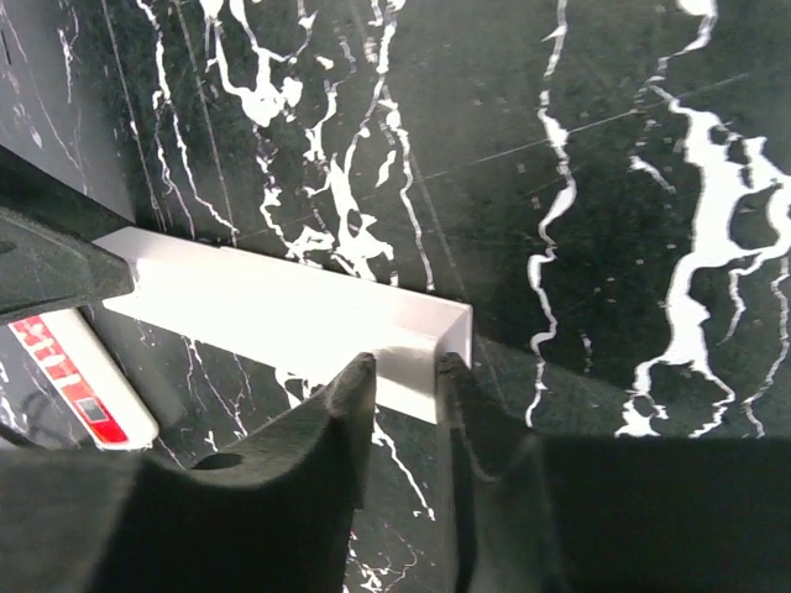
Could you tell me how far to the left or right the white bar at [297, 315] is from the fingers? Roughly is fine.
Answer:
0.03 m to the left, roughly.
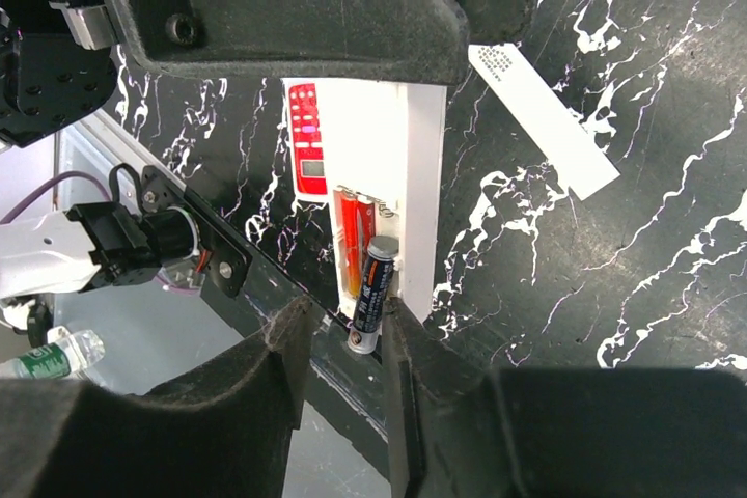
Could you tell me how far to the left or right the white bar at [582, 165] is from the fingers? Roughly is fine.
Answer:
0.15 m to the right, roughly.
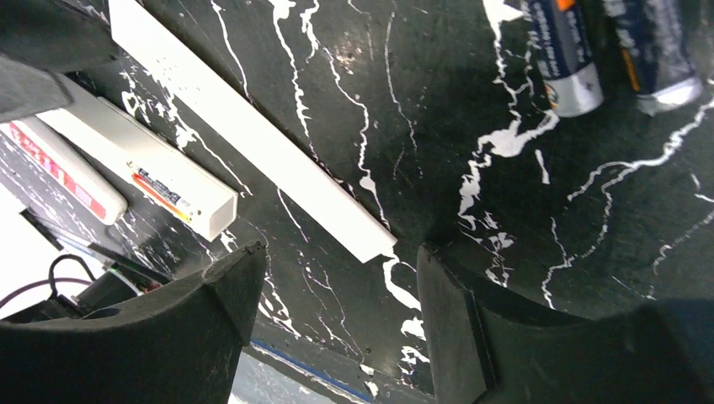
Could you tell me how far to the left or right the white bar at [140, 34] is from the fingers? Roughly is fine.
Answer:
0.08 m to the left, roughly.
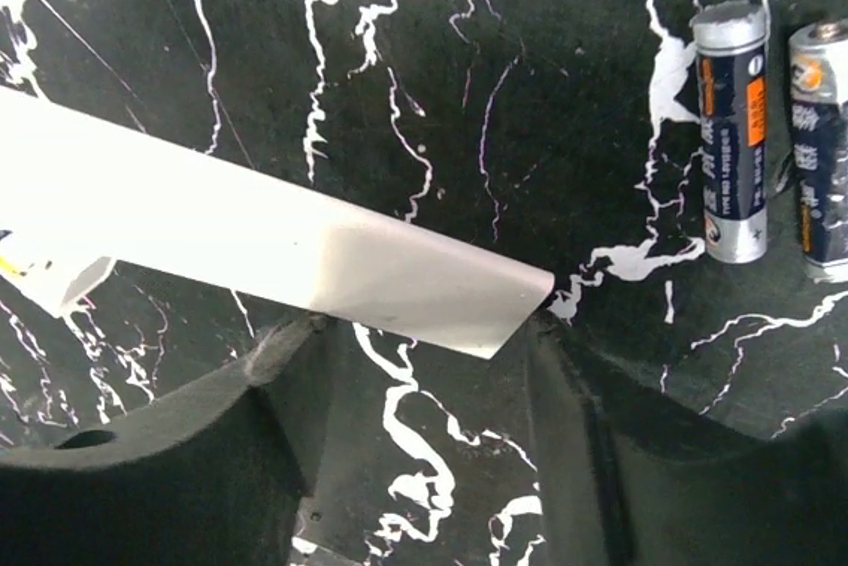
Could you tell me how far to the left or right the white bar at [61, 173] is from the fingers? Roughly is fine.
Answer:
0.06 m to the left, roughly.
